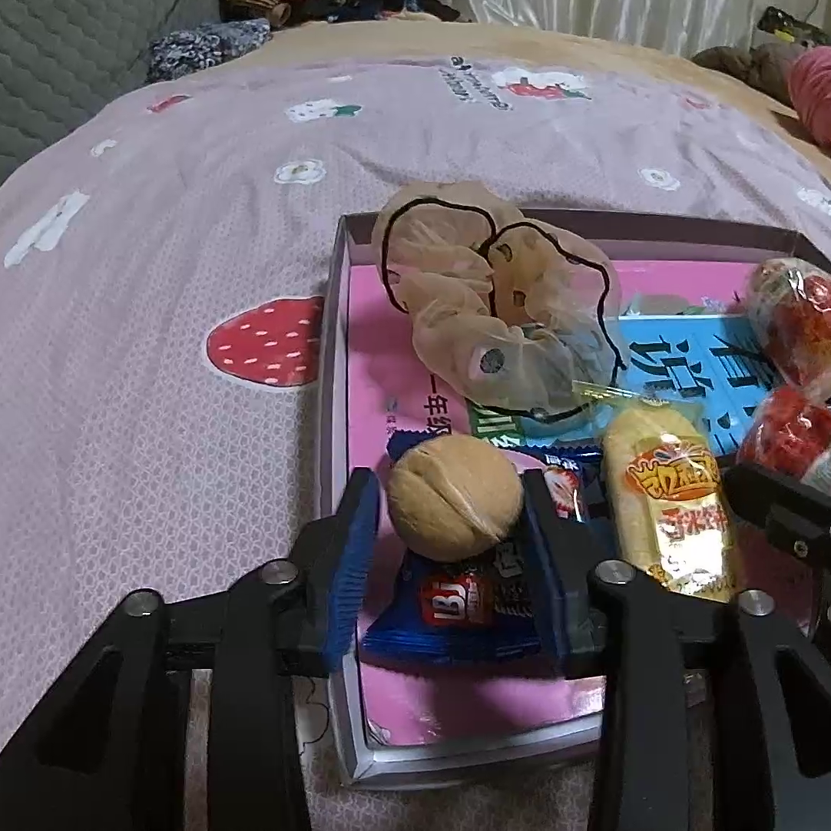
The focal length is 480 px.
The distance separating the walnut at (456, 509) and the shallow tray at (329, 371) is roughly 3 inches.
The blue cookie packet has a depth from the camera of 4 inches.
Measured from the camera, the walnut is 4 inches away.
